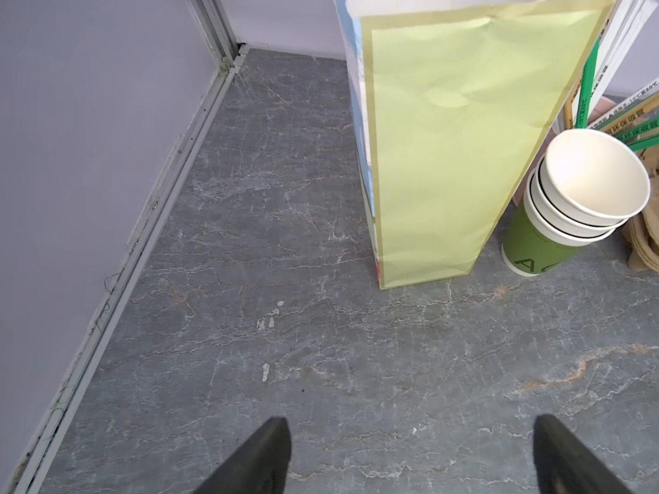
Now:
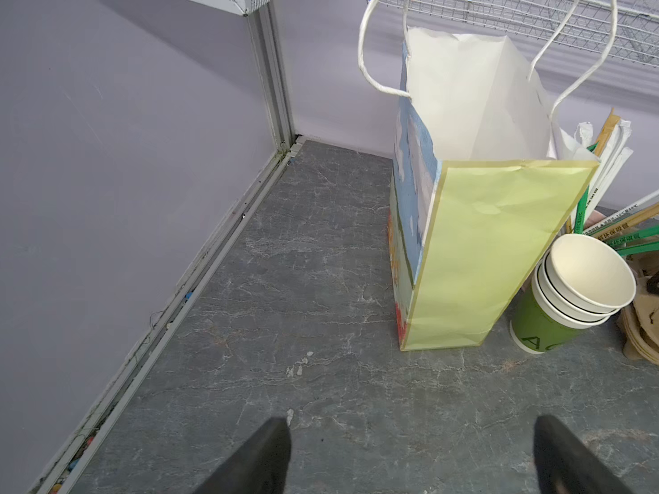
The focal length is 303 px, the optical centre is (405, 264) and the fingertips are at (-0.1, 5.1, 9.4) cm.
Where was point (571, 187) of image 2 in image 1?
[570, 48]
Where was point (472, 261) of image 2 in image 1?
[439, 179]
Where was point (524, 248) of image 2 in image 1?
[509, 154]
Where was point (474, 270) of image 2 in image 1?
[444, 190]
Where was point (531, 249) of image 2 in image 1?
[517, 154]
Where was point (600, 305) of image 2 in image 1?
[604, 216]
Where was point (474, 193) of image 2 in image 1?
[424, 74]
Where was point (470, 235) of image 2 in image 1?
[431, 143]
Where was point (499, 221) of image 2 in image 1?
[468, 118]
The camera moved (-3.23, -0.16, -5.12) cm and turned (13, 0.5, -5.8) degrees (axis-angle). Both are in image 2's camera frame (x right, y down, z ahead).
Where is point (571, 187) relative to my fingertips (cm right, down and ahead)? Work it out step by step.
In image 1: (570, 48)
Lens distortion: small, but non-square pixels can throw off triangulation
Depth by eye ≈ 20.7 cm
Right of the camera ≈ 11.4 cm
Down from the camera ≈ -5.0 cm
From the fingertips = (right, down, depth) − fingertips = (11.4, -5.0, 20.7) − (-0.1, 5.1, 9.4) = (11.5, -10.1, 11.3) cm
Would closing now pinch that exact spot? no
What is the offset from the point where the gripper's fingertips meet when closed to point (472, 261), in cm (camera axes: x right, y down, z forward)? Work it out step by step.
In image 1: (439, 179)
Lens distortion: small
Without the rotation = (439, 179) rotated by (-13, -0.5, 5.8) degrees = (440, 253)
Shift in x = 440 − 472 = -32 px
Pixels from centre = 440 − 405 = 35 px
Depth = (focal length × move right − pixels from centre × move ahead) / shift = (303 × (-3.23) − 35 × (-5.12)) / (-32) = (-978.69 − (-179.2)) / (-32) = -799.49 / (-32) = 25.0 cm
Right of the camera = (x − centre x) × depth / focal length = (472 − 405) × 25.0 / 303 = 5.5 cm
Down from the camera = (y − centre y) × depth / focal length = (261 − 264) × 25.0 / 303 = -0.2 cm
From the fingertips = (right, down, depth) − fingertips = (5.5, -0.2, 25.0) − (-0.1, 5.1, 9.4) = (5.6, -5.3, 15.6) cm
Would closing now pinch that exact spot? no
